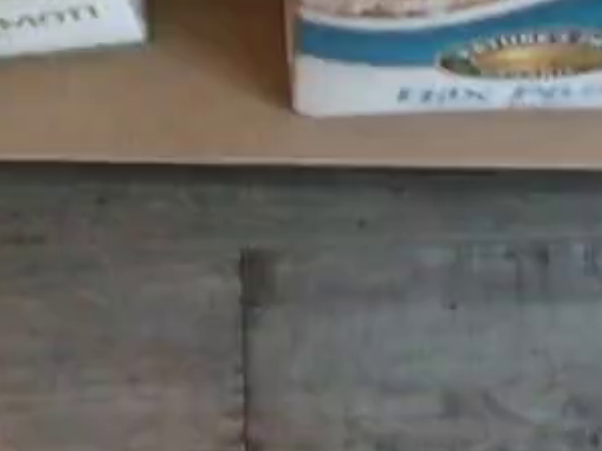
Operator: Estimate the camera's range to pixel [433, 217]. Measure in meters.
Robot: 0.469m
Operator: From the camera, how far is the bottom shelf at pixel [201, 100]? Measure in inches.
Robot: 15.4in
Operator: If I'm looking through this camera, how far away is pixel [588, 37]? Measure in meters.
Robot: 0.297m
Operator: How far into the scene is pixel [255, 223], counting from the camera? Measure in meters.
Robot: 0.468m
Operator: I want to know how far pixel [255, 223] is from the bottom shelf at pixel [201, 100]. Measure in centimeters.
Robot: 8.7cm
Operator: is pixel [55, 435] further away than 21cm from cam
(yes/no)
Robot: Yes
